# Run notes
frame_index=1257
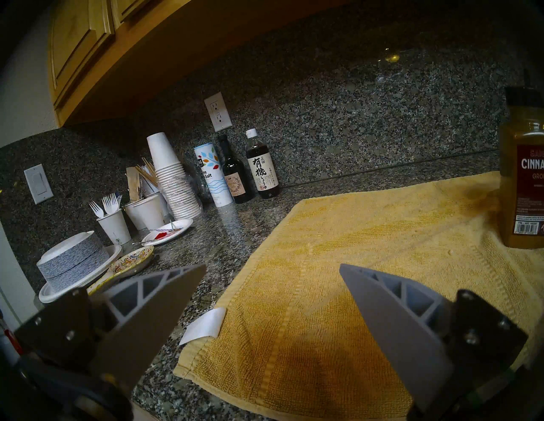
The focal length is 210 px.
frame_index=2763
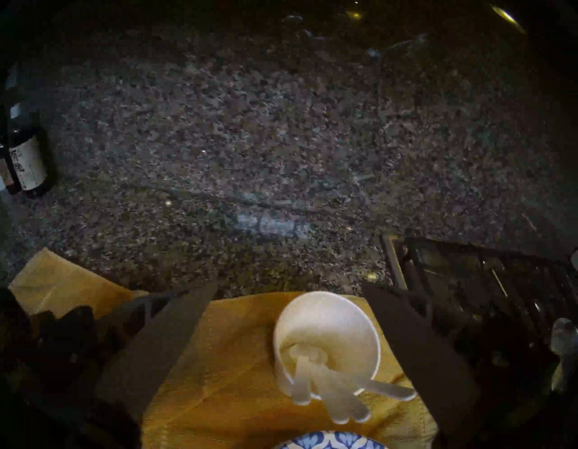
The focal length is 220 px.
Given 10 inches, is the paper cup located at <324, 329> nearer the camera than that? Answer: Yes
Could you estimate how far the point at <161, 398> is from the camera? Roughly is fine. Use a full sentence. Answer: The depth of the point at <161, 398> is 7 inches.
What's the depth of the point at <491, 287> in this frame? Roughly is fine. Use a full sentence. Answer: The camera is separated from the point at <491, 287> by 14 inches.
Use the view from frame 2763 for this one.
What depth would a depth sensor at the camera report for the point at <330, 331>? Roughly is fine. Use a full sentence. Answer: The point at <330, 331> lies at roughly 9 inches from the camera.
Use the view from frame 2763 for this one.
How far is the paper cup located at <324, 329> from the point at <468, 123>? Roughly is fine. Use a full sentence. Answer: As the crow flies, the paper cup located at <324, 329> to the point at <468, 123> is 16 inches.
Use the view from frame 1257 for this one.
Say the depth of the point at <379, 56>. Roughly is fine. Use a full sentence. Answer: The camera sees the point at <379, 56> at a depth of 18 inches.
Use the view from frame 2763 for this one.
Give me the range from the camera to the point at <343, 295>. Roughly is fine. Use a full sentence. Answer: The depth of the point at <343, 295> is 13 inches.
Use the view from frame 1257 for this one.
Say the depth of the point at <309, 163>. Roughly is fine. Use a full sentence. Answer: The point at <309, 163> lies at roughly 25 inches from the camera.
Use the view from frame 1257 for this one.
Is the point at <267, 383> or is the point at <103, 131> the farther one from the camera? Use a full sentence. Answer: Of the two, the point at <267, 383> and the point at <103, 131>, the farther is the point at <103, 131>.
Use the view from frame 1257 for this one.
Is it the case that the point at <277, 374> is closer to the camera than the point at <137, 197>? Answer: Yes
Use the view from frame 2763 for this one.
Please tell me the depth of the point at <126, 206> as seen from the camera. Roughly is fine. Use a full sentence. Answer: Relative to the camera, the point at <126, 206> sits at a depth of 15 inches.
